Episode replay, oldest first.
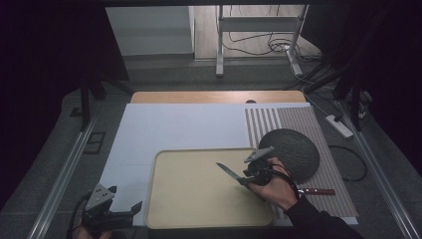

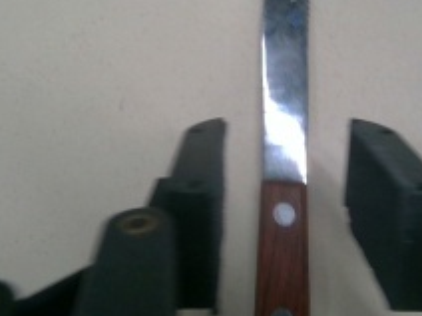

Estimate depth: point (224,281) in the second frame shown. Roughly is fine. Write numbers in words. thirteen centimetres
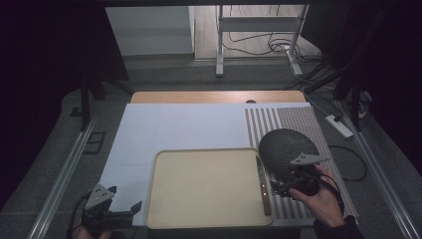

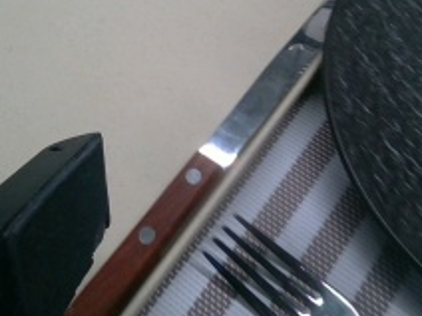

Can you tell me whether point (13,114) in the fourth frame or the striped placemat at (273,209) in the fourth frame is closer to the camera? the striped placemat at (273,209) in the fourth frame
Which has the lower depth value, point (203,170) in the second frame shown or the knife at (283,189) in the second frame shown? point (203,170) in the second frame shown
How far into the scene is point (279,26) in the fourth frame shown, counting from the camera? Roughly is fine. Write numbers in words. twenty centimetres
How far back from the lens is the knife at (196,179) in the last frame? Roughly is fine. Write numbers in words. sixteen centimetres
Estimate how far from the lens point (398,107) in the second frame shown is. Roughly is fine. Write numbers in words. thirteen centimetres
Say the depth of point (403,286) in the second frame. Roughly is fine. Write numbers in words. seven centimetres
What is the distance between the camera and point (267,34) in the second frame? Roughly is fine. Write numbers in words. fourteen centimetres
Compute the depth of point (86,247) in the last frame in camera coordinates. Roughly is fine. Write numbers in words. nine centimetres
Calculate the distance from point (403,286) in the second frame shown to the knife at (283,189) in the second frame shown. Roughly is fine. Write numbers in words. four centimetres
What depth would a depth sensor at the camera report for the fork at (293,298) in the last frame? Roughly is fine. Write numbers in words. sixteen centimetres
